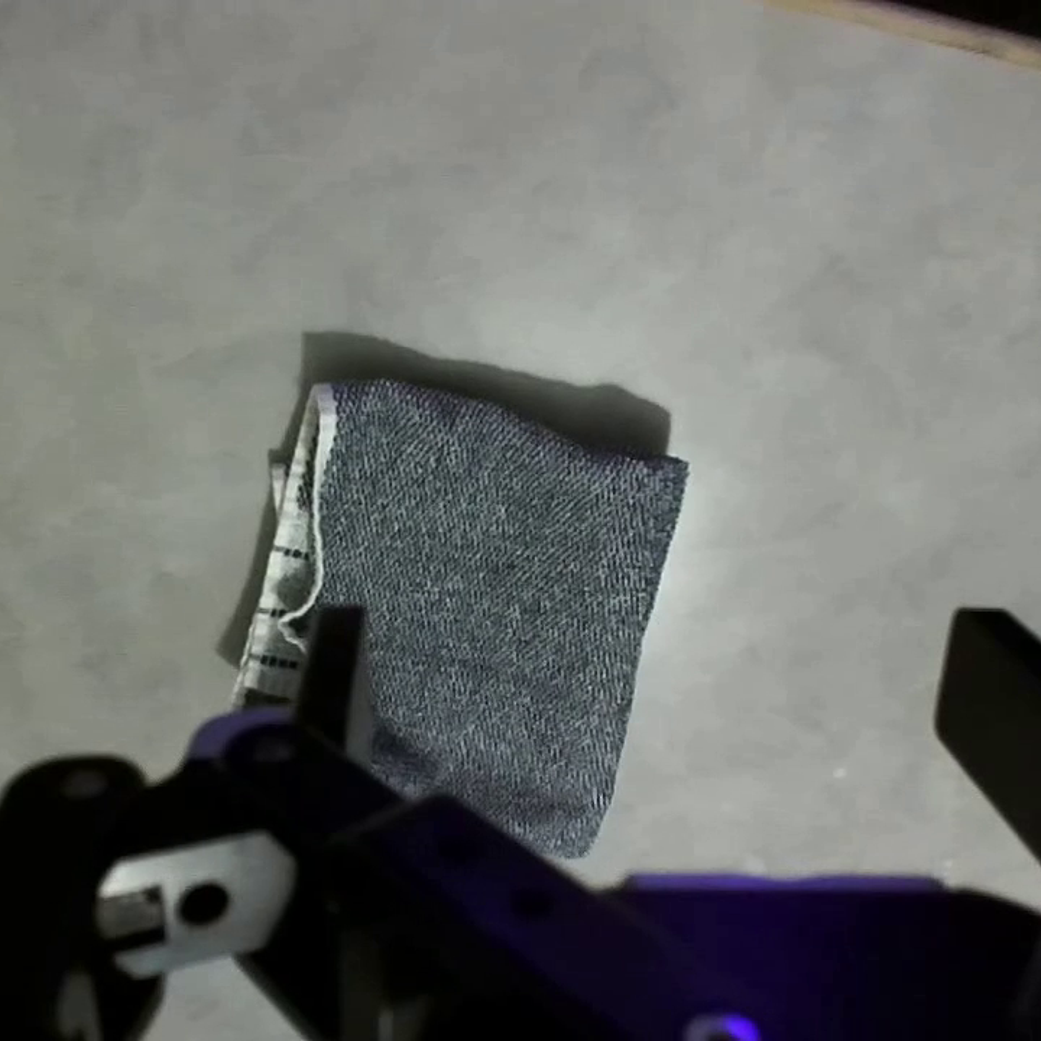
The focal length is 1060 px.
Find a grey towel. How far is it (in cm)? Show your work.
Position in the image: (466, 525)
Endpoints: (271, 569), (636, 656)
Size in the image = √((636 - 271)² + (656 - 569)²) = 375 px
Real size ≈ 19.8 cm
Distance from the camera = focal length × real size / size in the image = 1060 × 19.8 / 375 = 56.0 cm
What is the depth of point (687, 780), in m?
0.653
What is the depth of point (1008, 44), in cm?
48.3
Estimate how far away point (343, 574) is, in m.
0.551
